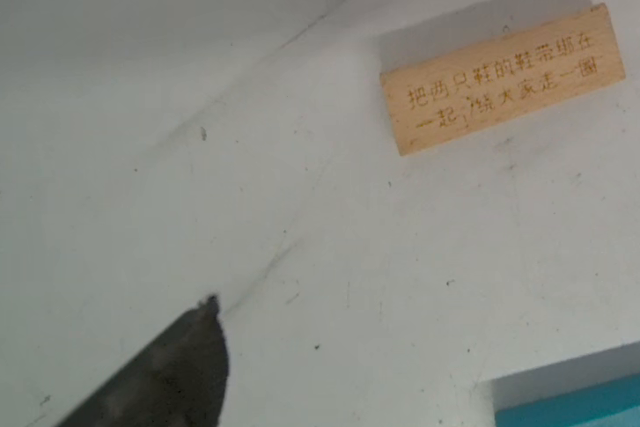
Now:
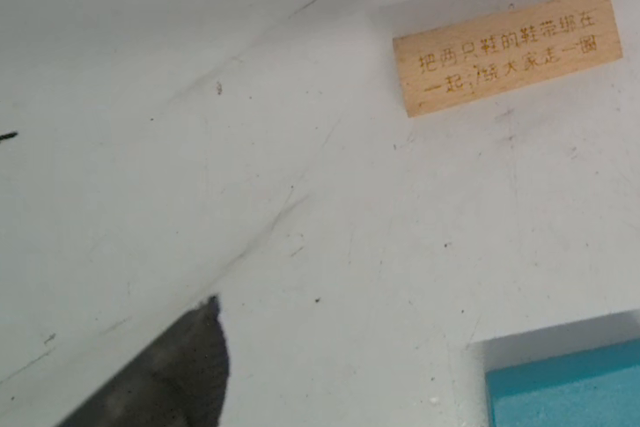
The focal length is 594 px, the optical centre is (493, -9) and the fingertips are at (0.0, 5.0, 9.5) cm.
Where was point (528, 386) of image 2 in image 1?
out of view
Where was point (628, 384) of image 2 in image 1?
out of view
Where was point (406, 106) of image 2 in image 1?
[398, 144]
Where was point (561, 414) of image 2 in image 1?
out of view
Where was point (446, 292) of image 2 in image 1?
[451, 332]
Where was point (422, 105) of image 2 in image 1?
[415, 142]
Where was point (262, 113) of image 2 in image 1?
[249, 156]
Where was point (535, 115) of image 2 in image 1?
[536, 143]
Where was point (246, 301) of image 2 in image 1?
[244, 352]
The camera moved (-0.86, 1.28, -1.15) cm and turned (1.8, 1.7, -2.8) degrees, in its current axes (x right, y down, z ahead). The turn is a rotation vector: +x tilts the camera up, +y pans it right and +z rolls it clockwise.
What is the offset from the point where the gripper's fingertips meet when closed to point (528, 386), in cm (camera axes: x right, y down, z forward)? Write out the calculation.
Match in image 1: out of view, so can't triangulate
Estimated depth ≈ 18.7 cm
Right of the camera ≈ 1.1 cm
Down from the camera ≈ 11.7 cm
From the fingertips = (right, down, depth) − fingertips = (1.1, 11.7, 18.7) − (0.0, 5.0, 9.5) = (1.1, 6.7, 9.2) cm
Between the fingers? no
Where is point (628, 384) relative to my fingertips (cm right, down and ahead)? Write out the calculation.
Match in image 1: out of view, so can't triangulate
Estimated depth ≈ 19.1 cm
Right of the camera ≈ 4.3 cm
Down from the camera ≈ 11.8 cm
From the fingertips = (right, down, depth) − fingertips = (4.3, 11.8, 19.1) − (0.0, 5.0, 9.5) = (4.3, 6.8, 9.6) cm
Between the fingers? no
